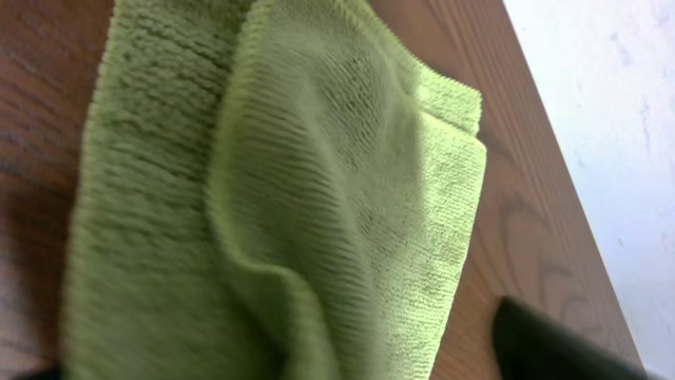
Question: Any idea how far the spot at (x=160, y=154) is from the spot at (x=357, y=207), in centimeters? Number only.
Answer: 7.0

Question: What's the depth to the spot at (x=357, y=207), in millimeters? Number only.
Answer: 134

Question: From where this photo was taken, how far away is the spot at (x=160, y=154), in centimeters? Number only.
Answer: 10.1

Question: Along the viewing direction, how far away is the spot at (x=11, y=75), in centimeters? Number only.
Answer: 8.4

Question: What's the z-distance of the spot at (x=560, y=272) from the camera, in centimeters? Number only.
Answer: 36.2

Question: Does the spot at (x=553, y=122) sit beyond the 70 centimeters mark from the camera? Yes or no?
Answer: No

